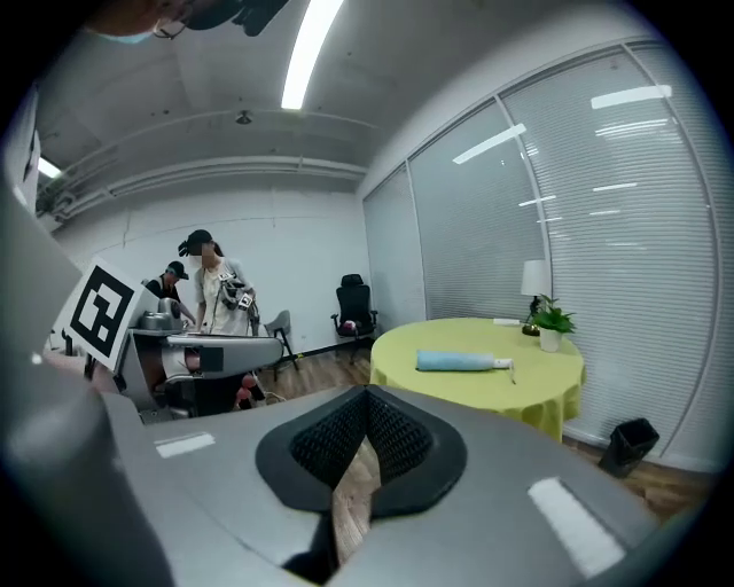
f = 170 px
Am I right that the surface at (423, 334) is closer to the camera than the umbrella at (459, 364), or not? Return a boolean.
False
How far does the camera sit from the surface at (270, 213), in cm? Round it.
221 cm.
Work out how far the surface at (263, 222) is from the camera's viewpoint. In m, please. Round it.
2.18 m.
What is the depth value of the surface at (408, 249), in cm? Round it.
184 cm.
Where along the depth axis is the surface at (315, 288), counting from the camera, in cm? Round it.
252 cm.
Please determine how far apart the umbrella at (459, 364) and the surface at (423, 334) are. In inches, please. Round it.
18 in.
